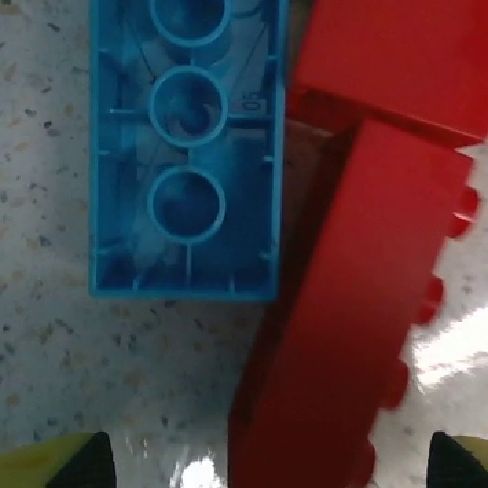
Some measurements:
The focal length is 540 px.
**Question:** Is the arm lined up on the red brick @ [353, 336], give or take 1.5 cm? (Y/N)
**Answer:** N

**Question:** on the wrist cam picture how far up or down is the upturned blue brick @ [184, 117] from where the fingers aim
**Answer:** Up 5.4 cm

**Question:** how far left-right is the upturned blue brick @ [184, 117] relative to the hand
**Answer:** Left 1.5 cm

